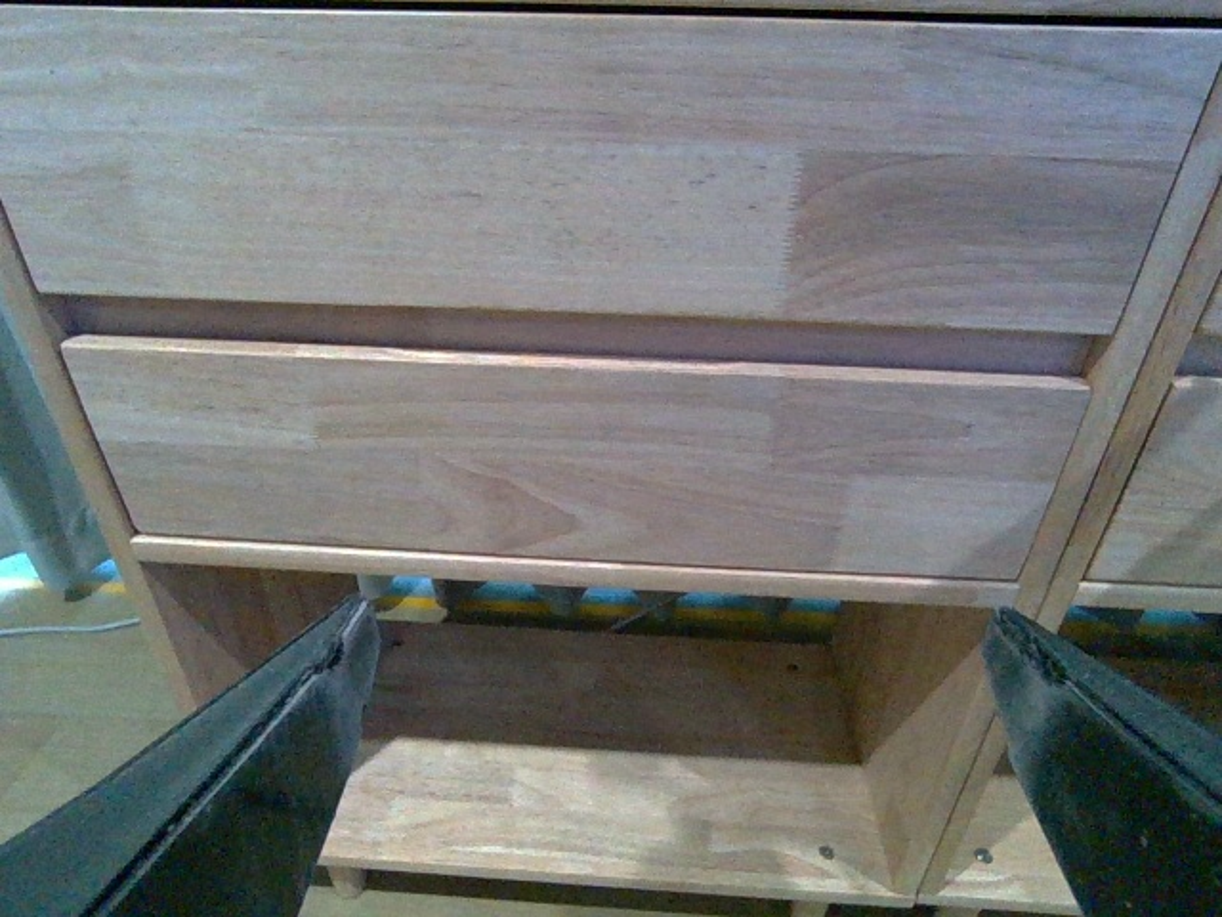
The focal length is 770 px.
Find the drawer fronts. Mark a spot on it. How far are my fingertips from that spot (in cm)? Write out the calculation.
Where the fingertips would meet: at (676, 630), depth ≈ 10.2 cm
Drawer fronts: at (575, 461), depth ≈ 42.2 cm
Ahead = object depth - fingertip depth = 42.2 - 10.2 = 32.0 cm
Right of the fingertips ≈ -2.8 cm
Down from the fingertips ≈ -2.6 cm
Distance = sqrt(ahead^2 + right^2 + down^2) = sqrt(32.0^2 + (-2.8)^2 + (-2.6)^2) = 32.2 cm
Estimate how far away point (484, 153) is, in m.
0.337
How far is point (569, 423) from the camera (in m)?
0.409
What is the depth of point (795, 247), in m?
0.351
